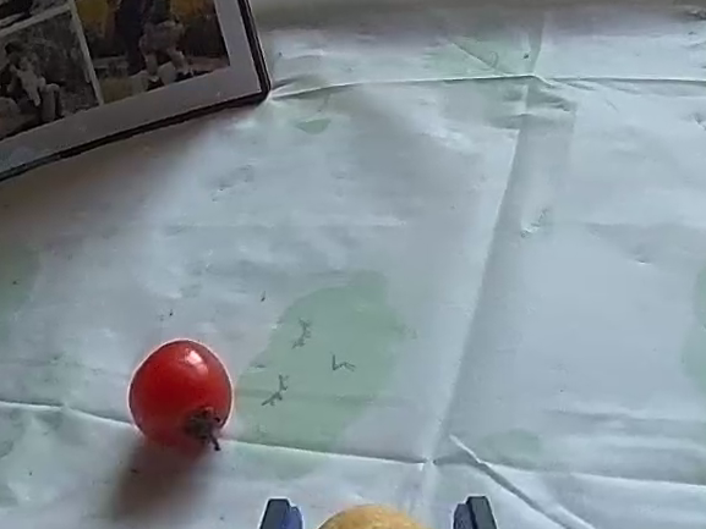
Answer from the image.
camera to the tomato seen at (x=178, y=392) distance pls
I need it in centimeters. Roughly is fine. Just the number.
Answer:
19
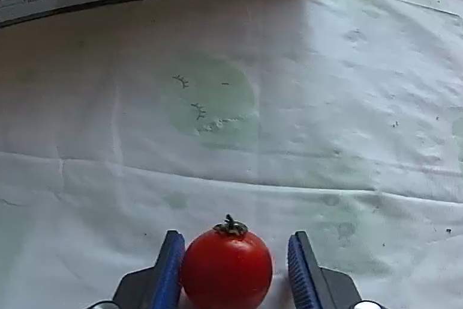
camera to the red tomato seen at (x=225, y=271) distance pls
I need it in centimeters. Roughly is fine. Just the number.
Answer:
10
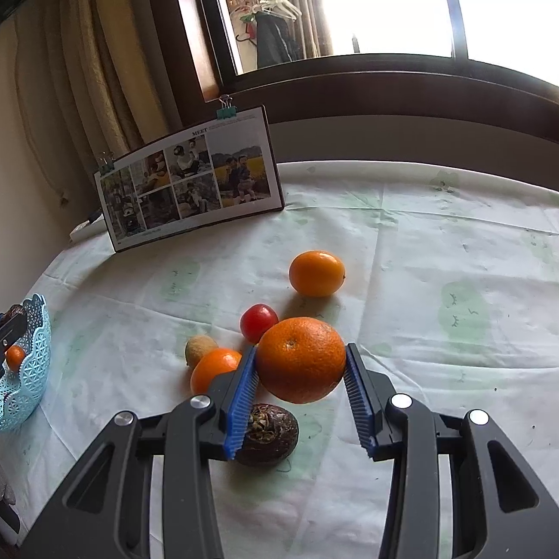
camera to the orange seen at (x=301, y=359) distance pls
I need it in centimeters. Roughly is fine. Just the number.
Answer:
10
